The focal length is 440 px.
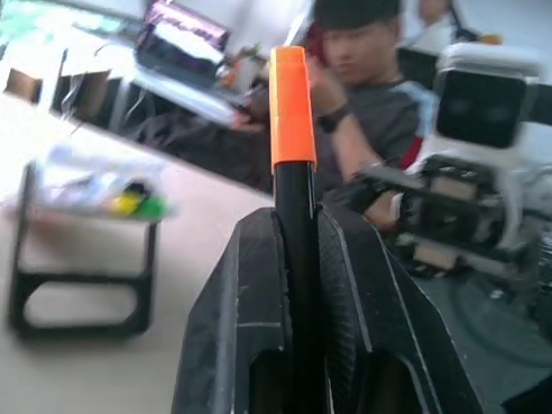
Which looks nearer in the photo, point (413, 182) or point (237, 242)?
point (237, 242)

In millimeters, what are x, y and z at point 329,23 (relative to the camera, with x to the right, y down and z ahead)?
(106, -367, 873)

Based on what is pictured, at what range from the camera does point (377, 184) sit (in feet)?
0.778

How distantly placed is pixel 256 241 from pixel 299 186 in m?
0.020

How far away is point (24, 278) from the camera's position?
0.797ft

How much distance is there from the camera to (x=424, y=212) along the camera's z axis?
0.230 metres

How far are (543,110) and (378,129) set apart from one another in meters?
0.689

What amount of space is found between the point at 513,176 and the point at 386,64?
0.733 metres

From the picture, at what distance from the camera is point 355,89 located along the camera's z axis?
91.2 centimetres

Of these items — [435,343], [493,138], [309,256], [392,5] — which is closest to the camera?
[435,343]

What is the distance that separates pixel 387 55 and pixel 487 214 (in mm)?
749

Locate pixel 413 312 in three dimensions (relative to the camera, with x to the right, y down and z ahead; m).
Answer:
(0.019, 0.015, 0.064)

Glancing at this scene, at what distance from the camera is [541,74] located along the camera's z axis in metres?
0.212

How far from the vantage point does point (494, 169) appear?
22.8 cm

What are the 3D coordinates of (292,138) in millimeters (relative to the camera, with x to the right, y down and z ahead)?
(4, -16, 101)

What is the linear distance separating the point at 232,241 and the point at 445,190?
6.82 inches

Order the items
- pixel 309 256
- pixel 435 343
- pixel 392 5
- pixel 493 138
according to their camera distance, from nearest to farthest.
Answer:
pixel 435 343
pixel 309 256
pixel 493 138
pixel 392 5

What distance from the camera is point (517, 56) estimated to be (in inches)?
8.49

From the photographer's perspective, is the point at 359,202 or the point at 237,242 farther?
the point at 359,202

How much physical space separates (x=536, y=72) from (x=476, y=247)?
8.8 cm

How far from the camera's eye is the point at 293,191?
0.094m

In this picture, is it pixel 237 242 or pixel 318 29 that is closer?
pixel 237 242

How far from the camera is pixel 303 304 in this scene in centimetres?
7.9
